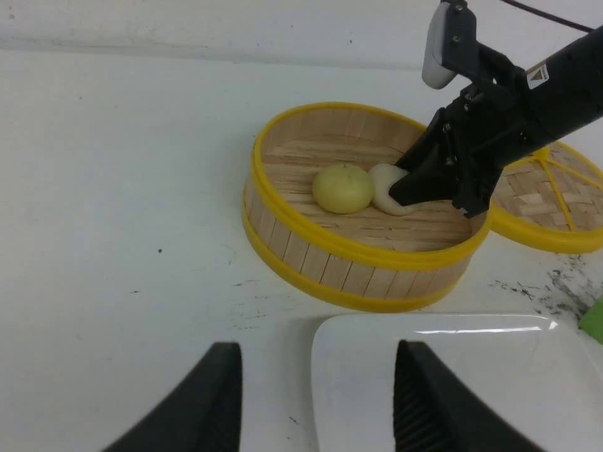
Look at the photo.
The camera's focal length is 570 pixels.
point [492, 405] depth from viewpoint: 43cm
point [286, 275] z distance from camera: 48cm
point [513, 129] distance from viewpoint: 41cm
